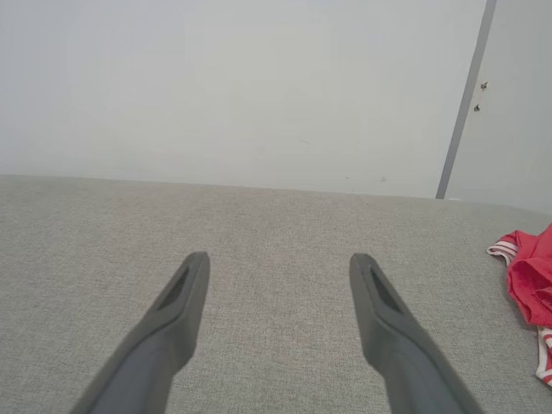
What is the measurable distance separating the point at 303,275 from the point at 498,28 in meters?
0.549

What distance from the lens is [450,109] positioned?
58.6cm

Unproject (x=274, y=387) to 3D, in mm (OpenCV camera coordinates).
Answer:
(-1, 107, 205)

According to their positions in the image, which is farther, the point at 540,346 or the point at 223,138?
the point at 223,138

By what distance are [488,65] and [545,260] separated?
441mm

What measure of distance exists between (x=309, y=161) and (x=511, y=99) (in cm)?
36.4

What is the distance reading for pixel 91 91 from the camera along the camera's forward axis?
0.616 metres

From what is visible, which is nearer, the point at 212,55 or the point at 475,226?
the point at 475,226

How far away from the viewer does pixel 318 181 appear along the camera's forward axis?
0.657m

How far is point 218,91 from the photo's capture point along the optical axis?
60.3cm

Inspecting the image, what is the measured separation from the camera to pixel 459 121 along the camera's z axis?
0.607 m

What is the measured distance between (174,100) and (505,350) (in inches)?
22.59

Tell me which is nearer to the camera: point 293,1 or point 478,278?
point 478,278

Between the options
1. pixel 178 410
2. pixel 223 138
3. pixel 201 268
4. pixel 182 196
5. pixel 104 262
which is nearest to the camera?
pixel 201 268

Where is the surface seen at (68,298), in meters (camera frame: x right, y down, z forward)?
(-0.157, 0.069, 0.262)

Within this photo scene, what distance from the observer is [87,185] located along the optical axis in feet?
1.527

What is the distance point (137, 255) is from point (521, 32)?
2.156 ft

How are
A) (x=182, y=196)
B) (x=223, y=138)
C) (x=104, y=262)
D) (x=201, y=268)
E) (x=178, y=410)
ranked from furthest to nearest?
(x=223, y=138), (x=182, y=196), (x=104, y=262), (x=178, y=410), (x=201, y=268)

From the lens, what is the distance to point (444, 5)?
526mm

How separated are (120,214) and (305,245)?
0.200 metres

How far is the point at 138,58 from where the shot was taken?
1.932 feet

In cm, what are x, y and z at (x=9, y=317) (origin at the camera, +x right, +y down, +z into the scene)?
(-19.1, 7.9, 24.5)

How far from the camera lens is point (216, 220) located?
37.1 cm
